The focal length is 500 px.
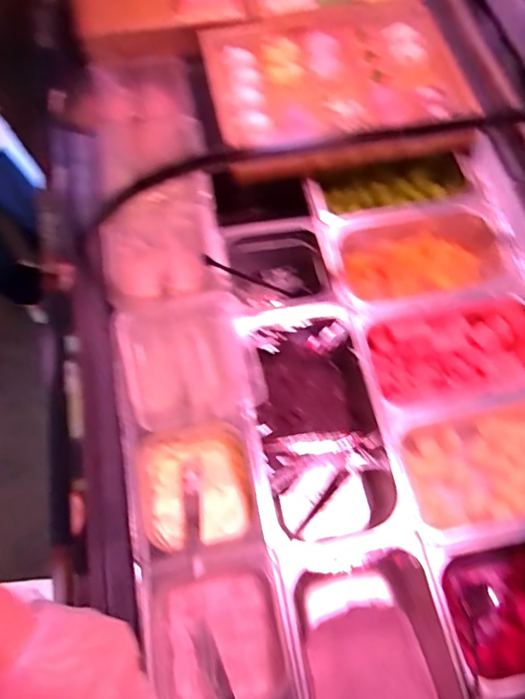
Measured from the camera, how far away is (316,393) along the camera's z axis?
0.714m

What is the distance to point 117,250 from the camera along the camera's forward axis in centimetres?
82.5

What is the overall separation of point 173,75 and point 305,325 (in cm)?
57.2

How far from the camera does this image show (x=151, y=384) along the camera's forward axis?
0.658 metres

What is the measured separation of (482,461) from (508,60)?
28.96 inches

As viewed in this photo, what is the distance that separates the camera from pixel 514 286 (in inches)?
28.27

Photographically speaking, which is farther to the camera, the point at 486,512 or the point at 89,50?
the point at 89,50

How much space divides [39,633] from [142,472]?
291 millimetres

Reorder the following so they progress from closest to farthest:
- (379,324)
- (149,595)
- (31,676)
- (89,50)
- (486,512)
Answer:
(31,676) < (149,595) < (486,512) < (379,324) < (89,50)

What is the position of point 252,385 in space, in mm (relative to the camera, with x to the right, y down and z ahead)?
(-13, 51, 658)

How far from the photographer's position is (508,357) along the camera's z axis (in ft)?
2.367

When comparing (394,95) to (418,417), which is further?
(394,95)

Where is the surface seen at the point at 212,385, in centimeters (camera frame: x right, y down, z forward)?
(-6.4, 5.1, 65.6)

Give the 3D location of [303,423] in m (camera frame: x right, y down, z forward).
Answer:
(0.060, 0.110, 0.701)

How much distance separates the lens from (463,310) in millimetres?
717

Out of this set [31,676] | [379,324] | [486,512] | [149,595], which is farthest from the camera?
[379,324]

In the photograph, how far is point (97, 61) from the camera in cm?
98.1

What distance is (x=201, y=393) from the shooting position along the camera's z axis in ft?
2.138

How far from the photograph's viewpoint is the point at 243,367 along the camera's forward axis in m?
0.667

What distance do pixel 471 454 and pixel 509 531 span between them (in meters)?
0.148

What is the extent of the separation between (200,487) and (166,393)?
13.3 centimetres

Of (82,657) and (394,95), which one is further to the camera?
(394,95)

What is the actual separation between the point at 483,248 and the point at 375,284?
183mm
